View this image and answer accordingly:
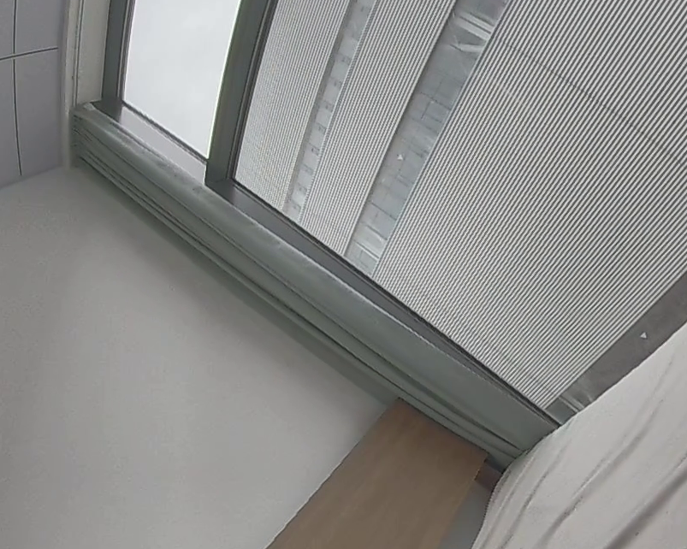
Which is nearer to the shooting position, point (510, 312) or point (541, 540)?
point (541, 540)

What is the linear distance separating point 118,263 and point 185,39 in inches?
37.47

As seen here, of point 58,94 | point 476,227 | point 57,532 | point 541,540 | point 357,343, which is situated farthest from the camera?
point 58,94

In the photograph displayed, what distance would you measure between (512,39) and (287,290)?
1.070 meters

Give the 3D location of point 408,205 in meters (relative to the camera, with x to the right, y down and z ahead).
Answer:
(0.206, -0.226, 1.445)

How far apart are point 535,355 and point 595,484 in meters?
0.611

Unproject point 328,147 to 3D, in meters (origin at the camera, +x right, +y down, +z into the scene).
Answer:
(-0.056, -0.439, 1.557)

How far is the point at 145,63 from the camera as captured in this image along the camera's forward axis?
198.7cm

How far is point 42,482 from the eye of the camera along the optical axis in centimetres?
104.4

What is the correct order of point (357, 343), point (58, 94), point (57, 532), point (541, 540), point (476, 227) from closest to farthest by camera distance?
point (541, 540)
point (57, 532)
point (476, 227)
point (357, 343)
point (58, 94)

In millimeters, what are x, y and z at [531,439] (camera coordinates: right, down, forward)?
(611, 526, 1289)

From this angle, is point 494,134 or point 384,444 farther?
point 384,444

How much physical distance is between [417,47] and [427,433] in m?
1.233

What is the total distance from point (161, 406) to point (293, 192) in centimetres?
90.0

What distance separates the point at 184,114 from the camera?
1953 millimetres

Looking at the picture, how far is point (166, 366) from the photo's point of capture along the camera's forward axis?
57.73 inches

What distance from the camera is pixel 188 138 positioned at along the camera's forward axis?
199.6 centimetres

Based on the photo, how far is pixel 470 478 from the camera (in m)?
1.335

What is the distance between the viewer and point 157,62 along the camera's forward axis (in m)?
1.938

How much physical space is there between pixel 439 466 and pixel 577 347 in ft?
1.971

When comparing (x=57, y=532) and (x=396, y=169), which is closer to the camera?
(x=57, y=532)

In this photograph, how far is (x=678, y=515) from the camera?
1.431 feet

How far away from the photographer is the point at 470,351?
4.833ft
